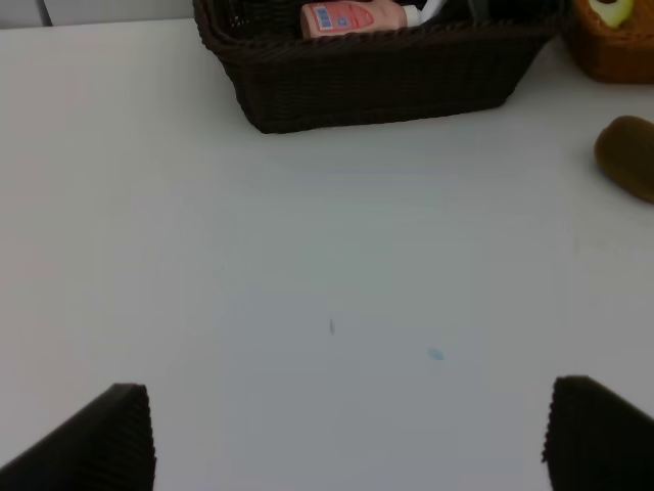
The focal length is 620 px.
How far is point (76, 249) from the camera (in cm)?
45.9
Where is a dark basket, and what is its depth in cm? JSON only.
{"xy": [379, 82], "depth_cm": 50.9}
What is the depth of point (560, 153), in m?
0.546
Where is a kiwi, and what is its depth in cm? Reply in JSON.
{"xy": [628, 154], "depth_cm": 49.8}
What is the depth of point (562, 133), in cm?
56.3
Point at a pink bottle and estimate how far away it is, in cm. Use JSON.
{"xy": [353, 18], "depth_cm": 57.6}
